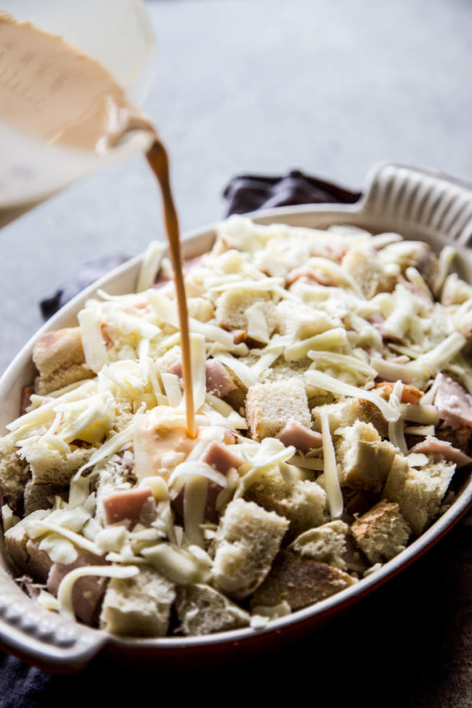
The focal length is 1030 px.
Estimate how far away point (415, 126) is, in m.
1.024
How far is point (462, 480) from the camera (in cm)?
53.0
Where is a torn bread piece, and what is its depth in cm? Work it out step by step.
Position in the image: (299, 582)
Opposite edges: (258, 588), (354, 578)
Size in pixels = sqrt((354 - 258)^2 + (588 - 578)^2) = 97 px
Physical size: about 4.4 cm
Depth = focal length * physical size / size in pixels = 1030 * 4.4 / 97 = 46.7 cm
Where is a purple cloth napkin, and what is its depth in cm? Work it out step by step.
Position in the image: (238, 204)
Opposite edges: (39, 303), (359, 193)
Size in pixels = sqrt((359 - 39)^2 + (303 - 193)^2) = 338 px
Physical size: about 24.9 cm
Depth = focal length * physical size / size in pixels = 1030 * 24.9 / 338 = 75.9 cm
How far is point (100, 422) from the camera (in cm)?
50.9
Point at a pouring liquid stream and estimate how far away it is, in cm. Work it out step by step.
Position in the image: (175, 258)
Opposite edges: (156, 137), (195, 436)
Size in pixels = sqrt((195 - 156)^2 + (436 - 137)^2) = 302 px
Physical size: about 14.1 cm
Depth = focal length * physical size / size in pixels = 1030 * 14.1 / 302 = 48.1 cm
